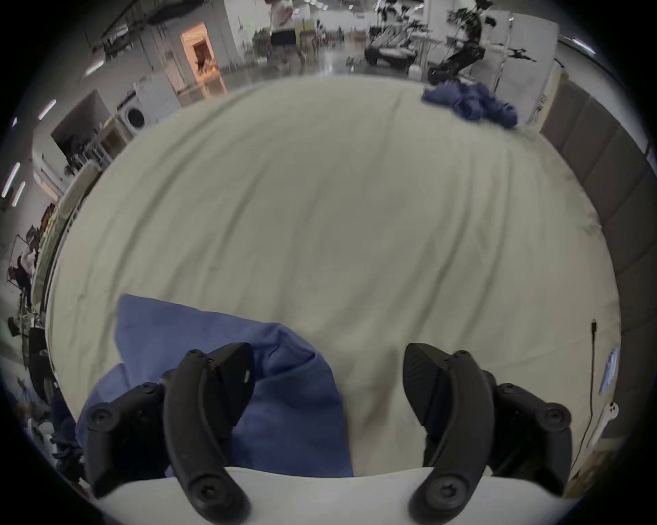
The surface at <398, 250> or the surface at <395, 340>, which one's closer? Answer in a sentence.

The surface at <395, 340> is closer.

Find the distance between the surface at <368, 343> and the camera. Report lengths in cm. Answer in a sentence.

I'd estimate 13.1 centimetres.

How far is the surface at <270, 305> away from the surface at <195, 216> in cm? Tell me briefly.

Around 15.2 centimetres.

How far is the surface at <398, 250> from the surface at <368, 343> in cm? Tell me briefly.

About 8.1 centimetres, straight-line.

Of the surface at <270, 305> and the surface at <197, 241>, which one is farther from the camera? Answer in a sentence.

I think the surface at <197, 241>.

